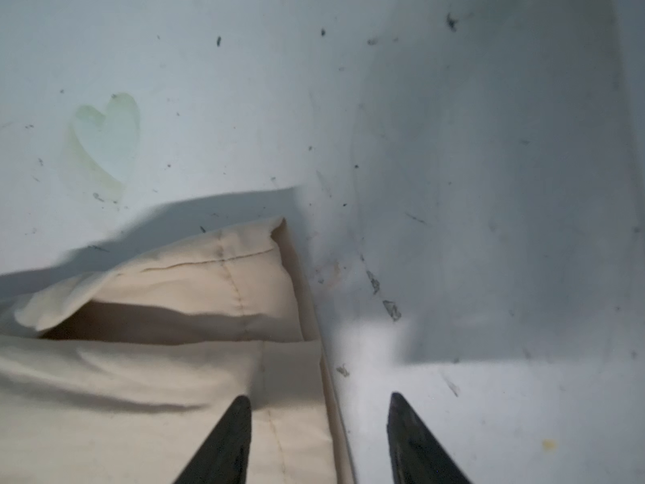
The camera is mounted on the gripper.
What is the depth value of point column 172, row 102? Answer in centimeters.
10.7 cm
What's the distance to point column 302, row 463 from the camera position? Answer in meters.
0.113 m
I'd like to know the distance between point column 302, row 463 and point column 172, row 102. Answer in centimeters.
14.8 cm
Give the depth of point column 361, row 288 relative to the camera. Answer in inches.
4.2 in
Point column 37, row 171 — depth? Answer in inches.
4.7 in
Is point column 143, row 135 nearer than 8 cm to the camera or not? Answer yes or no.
No
